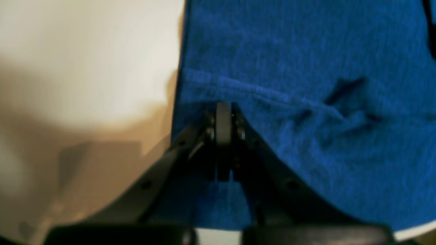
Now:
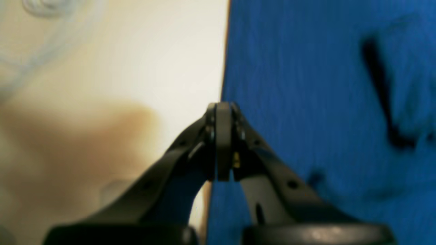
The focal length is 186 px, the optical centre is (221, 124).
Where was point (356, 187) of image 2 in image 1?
[402, 99]
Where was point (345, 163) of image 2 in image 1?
[394, 62]
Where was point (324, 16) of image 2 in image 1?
out of view
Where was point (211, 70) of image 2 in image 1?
out of view
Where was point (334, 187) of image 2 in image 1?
[373, 96]
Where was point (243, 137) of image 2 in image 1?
on the gripper
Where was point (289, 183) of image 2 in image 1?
on the gripper
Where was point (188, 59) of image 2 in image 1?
out of view
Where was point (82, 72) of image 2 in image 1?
out of view
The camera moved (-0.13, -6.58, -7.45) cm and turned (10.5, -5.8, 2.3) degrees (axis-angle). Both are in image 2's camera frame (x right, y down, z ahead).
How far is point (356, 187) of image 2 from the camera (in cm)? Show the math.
Match in image 1: (402, 99)
Lens distortion: small
Corrected for the turn = (402, 99) rotated by (-10.5, 5.8, -2.3) degrees = (439, 124)
Parallax in x = 439 - 356 = 83 px
Pixels from centre = 439 - 221 = 218 px
Depth = (focal length * move right - pixels from centre * move ahead) / parallax = (186 * (-0.13) - 218 * (-7.45)) / 83 = (-24.18 - (-1624.1)) / 83 = 1599.92 / 83 = 19.3 cm
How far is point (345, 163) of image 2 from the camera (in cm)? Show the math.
Match in image 1: (394, 62)
Lens distortion: small
Corrected for the turn = (394, 62) rotated by (-10.5, 5.8, -2.3) degrees = (421, 86)
Parallax in y = 86 - 163 = -77 px
Pixels from centre = 86 - 124 = -38 px
Depth = (focal length * move down - pixels from centre * move ahead) / parallax = (186 * (-6.58) - (-38) * (-7.45)) / (-77) = (-1223.88 - 283.1) / (-77) = -1506.98 / (-77) = 19.6 cm
